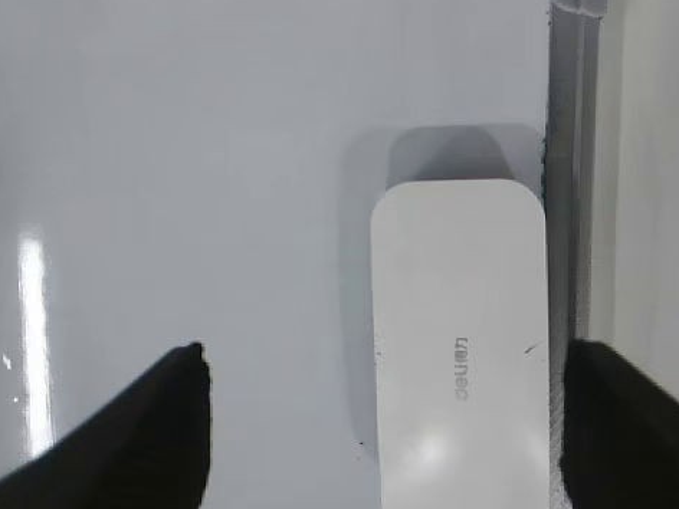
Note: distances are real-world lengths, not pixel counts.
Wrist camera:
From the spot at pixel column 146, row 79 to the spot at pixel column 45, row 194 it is 6.4cm.
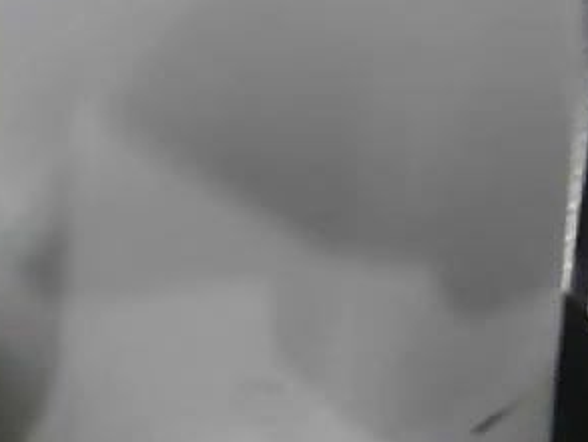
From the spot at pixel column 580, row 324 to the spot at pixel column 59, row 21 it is 6.2cm.
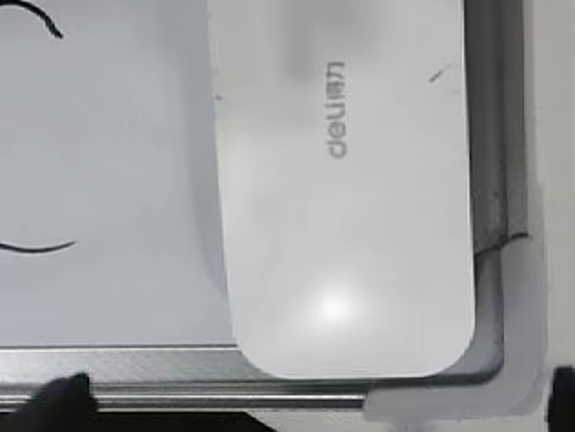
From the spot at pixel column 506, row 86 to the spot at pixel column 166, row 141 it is 9.6cm.
